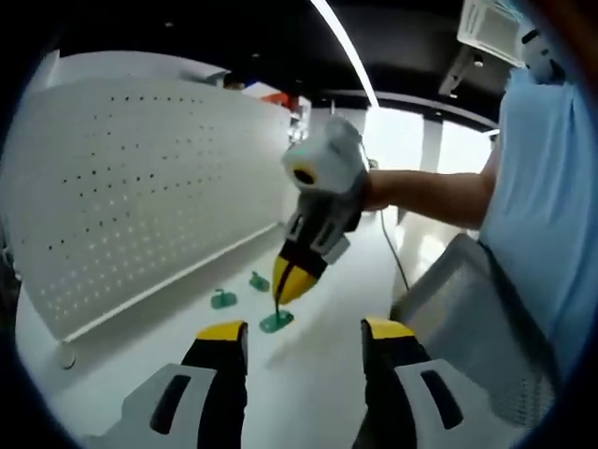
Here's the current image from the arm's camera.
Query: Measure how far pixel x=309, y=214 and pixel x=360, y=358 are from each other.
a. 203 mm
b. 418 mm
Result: a.
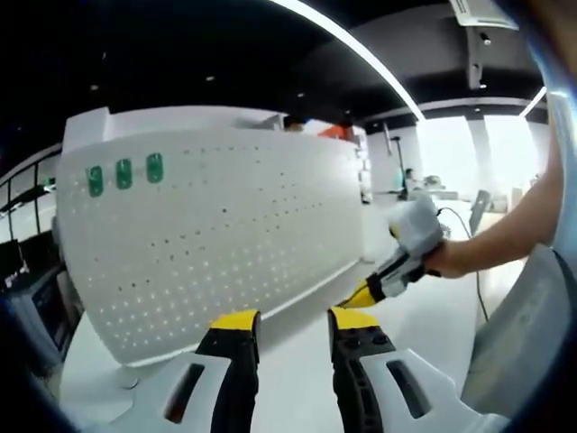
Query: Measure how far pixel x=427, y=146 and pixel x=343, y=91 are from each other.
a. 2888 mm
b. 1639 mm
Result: a.
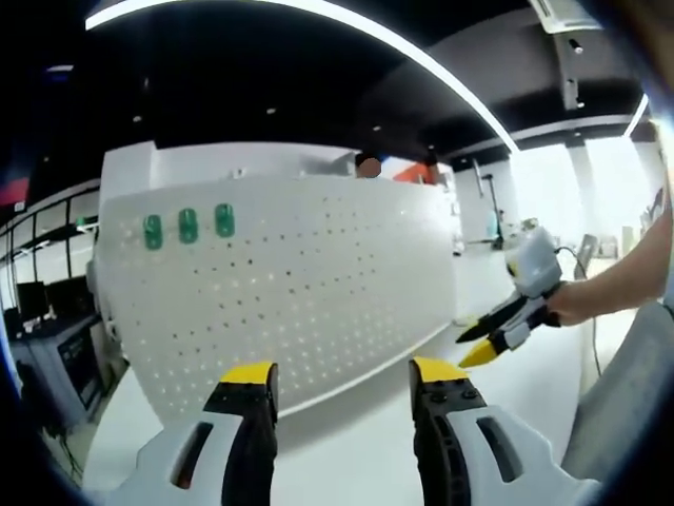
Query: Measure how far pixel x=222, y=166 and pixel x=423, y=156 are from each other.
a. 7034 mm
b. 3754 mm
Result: b.
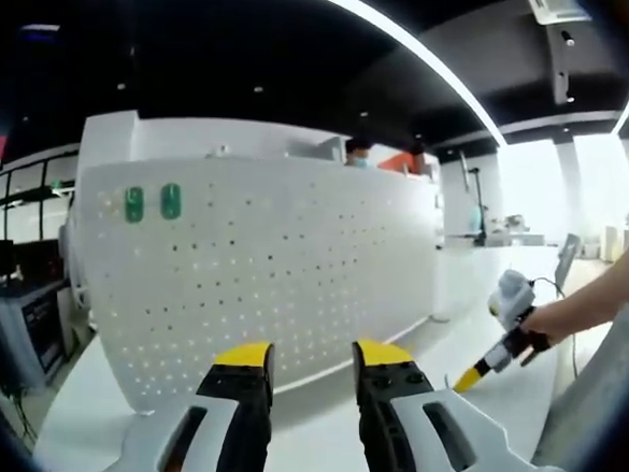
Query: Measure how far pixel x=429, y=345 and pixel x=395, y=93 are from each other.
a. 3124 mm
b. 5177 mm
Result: a.
